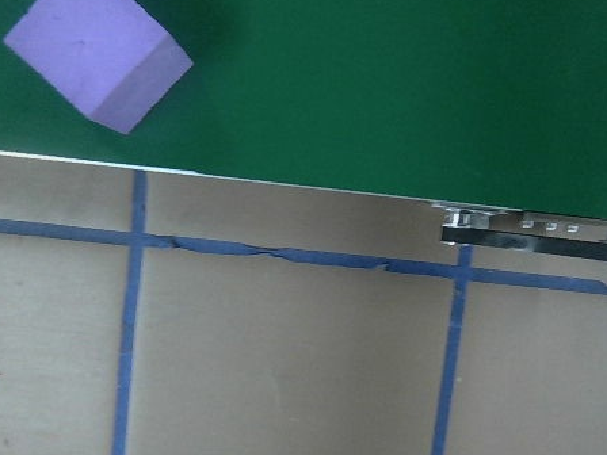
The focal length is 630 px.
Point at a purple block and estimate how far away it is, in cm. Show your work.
Position in the image: (86, 37)
Edge pixels: (59, 91), (137, 4)
Apparent span = sqrt((137 - 59)^2 + (91 - 4)^2) = 117 px
Physical span ≈ 6.4 cm
Distance from the camera = focal length * physical span / apparent span = 630 * 6.4 / 117 = 34.5 cm
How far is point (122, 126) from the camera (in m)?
0.368
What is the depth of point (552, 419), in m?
0.475
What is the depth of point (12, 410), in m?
0.466
